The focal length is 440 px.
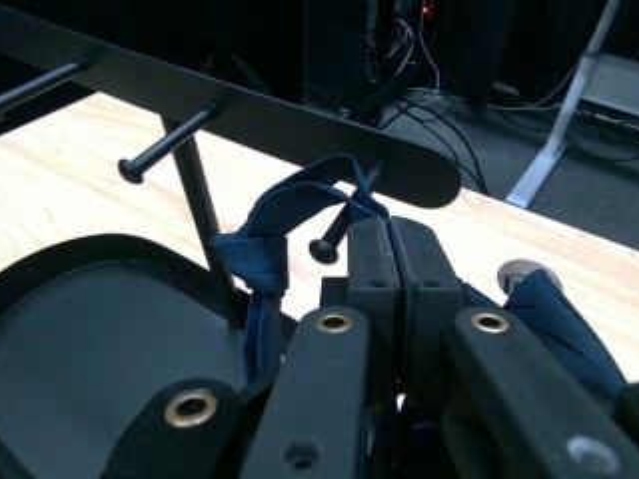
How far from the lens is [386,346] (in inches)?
3.14

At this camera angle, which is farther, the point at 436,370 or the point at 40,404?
the point at 40,404

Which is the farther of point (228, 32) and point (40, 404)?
point (228, 32)

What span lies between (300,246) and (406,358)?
0.936 feet

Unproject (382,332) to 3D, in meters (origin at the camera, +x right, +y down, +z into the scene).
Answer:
(0.012, 0.017, 0.079)

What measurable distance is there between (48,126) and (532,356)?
58.0 cm

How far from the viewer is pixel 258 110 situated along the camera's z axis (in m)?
0.150

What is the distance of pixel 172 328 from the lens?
12.17 inches

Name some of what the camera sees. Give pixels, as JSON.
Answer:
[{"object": "dark blue strap", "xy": [298, 204]}]

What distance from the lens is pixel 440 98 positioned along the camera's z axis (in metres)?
1.808

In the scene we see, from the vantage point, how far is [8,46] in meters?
0.205

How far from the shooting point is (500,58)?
130.7 cm

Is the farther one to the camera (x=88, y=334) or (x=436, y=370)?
(x=88, y=334)

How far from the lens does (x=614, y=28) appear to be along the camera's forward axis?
4.106 ft

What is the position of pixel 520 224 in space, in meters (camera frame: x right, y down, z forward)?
(0.178, -0.013, 0.372)

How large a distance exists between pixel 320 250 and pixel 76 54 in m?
0.152

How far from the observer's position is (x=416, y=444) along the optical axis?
0.083 metres

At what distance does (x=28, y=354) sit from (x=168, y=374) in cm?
9.8
